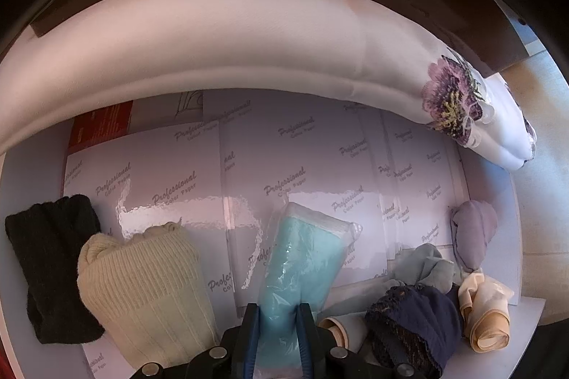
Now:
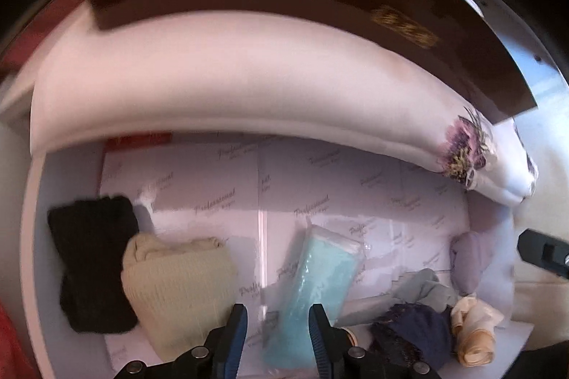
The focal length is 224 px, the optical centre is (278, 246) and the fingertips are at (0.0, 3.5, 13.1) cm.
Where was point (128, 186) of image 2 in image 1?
[89, 185]
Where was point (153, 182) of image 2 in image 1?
[111, 177]
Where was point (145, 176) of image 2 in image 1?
[104, 172]
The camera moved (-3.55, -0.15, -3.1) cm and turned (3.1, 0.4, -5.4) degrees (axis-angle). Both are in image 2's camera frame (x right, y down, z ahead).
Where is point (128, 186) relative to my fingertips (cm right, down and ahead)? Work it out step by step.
Same point in image 1: (89, 185)
Lens distortion: too large to triangulate
Depth ≈ 16.7 cm
Right of the camera ≈ -13.8 cm
Down from the camera ≈ -5.5 cm
Offset = (right, down, depth) - fingertips = (-13.8, -5.5, 16.7) - (0.0, 3.5, 13.1) = (-13.8, -9.0, 3.6) cm
Between the fingers? no
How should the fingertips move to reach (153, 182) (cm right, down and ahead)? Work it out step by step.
Same point in image 1: (111, 177)
Lens distortion: too large to triangulate
Depth ≈ 17.3 cm
Right of the camera ≈ -11.3 cm
Down from the camera ≈ -5.7 cm
Offset = (right, down, depth) - fingertips = (-11.3, -5.7, 17.3) - (0.0, 3.5, 13.1) = (-11.3, -9.2, 4.2) cm
Between the fingers? no
